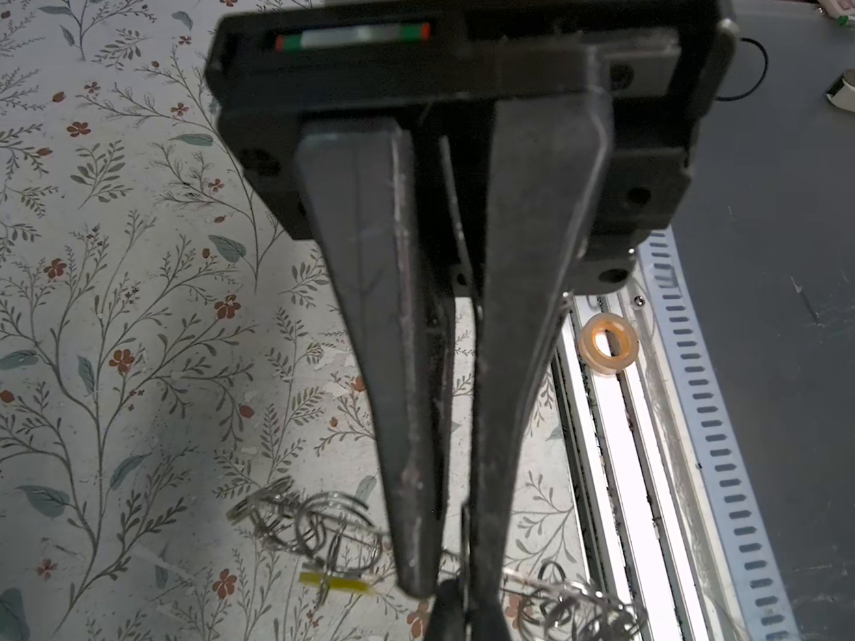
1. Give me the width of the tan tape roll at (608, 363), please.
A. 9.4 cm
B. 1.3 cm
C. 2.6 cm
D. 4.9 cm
D
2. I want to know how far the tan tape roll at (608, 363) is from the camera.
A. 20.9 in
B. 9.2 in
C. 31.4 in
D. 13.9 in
D
